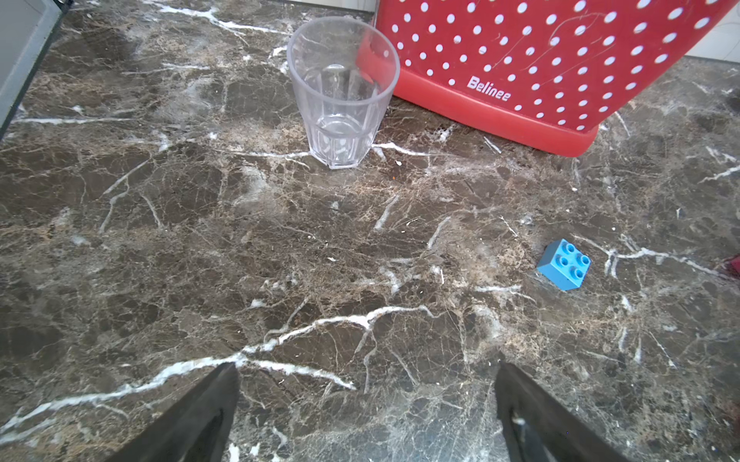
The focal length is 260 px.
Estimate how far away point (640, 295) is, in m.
0.264
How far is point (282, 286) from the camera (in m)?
0.218
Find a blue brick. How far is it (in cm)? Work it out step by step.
Position in the image: (564, 265)
Edges: (551, 281), (577, 249)
Size in pixels = √((577 − 551)² + (281 − 249)²) = 41 px
Real size ≈ 3.8 cm
Distance = focal length × real size ÷ size in pixels = 260 × 3.8 ÷ 41 = 24.1 cm
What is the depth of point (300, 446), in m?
0.184
